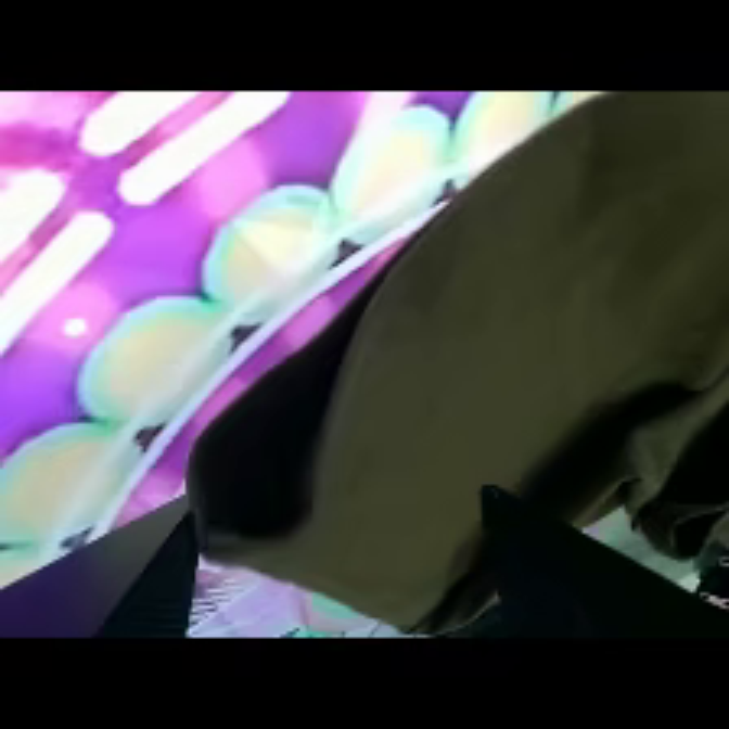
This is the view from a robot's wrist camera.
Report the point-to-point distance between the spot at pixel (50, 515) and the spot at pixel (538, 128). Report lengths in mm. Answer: 157 mm
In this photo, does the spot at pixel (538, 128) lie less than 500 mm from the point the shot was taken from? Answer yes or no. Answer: yes
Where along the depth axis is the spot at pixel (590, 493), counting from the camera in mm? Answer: 322 mm
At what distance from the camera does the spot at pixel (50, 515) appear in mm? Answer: 189 mm
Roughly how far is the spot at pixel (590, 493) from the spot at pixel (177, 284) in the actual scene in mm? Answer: 217 mm
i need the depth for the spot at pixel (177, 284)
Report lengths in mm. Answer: 170 mm
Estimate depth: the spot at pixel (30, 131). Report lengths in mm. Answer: 134 mm
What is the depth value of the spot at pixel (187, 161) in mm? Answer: 154 mm
